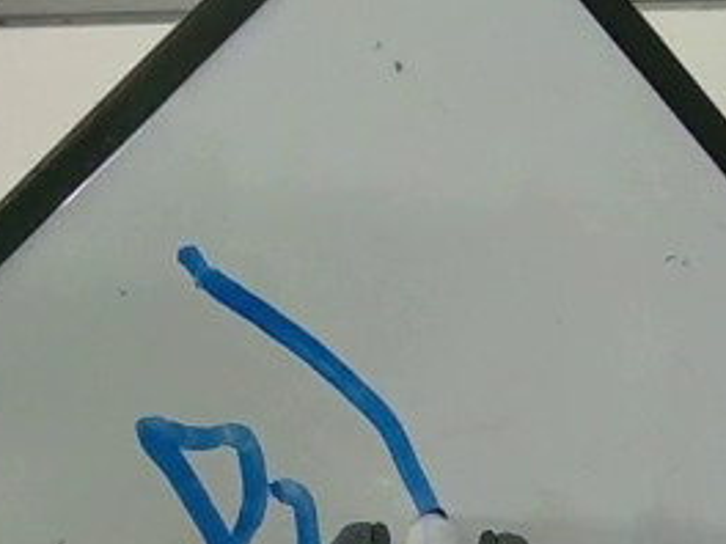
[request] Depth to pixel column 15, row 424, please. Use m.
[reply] ~0.161 meters
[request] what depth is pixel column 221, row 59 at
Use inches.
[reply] ~6.3 inches
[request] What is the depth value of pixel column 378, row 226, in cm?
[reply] ~16.3 centimeters
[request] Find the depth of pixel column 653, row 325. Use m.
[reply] ~0.169 meters
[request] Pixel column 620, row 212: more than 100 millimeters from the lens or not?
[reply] Yes
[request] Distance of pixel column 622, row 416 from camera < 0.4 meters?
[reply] Yes
